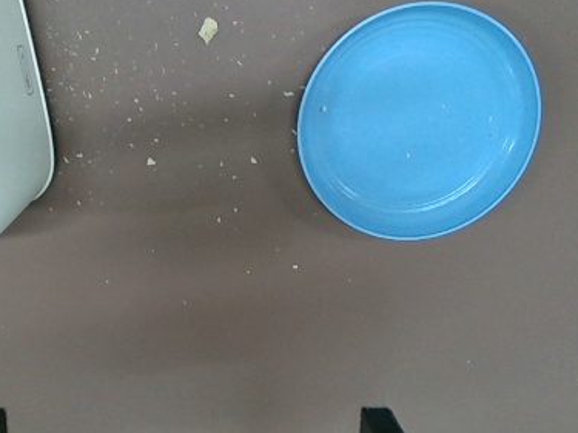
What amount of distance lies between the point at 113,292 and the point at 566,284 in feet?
1.404

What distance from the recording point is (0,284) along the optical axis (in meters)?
0.537

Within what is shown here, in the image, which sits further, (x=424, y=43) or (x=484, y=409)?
(x=484, y=409)

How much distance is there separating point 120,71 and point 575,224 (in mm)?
427

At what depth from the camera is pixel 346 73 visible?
49.0 cm

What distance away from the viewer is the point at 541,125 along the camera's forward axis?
53.2cm

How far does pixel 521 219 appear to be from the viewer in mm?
564

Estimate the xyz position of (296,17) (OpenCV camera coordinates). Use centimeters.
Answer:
(0.6, -16.0, 47.6)

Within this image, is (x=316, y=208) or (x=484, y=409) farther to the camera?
(x=484, y=409)

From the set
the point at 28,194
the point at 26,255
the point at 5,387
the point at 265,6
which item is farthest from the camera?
the point at 5,387

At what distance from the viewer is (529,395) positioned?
2.100 feet

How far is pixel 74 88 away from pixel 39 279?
0.609ft

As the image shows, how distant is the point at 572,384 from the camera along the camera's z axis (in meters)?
0.639

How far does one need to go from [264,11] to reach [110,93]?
0.470ft

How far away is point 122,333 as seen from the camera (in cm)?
56.9

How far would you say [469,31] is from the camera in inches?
19.02

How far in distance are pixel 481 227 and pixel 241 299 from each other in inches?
9.06

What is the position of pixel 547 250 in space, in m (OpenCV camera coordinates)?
(0.237, 0.031, 0.579)

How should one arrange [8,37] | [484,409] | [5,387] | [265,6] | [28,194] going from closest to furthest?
[8,37]
[28,194]
[265,6]
[5,387]
[484,409]

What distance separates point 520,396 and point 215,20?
0.480m

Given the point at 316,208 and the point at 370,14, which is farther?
the point at 316,208

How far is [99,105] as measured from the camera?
485 mm

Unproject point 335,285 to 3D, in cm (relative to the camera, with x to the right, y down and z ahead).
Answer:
(4.2, 6.5, 57.1)
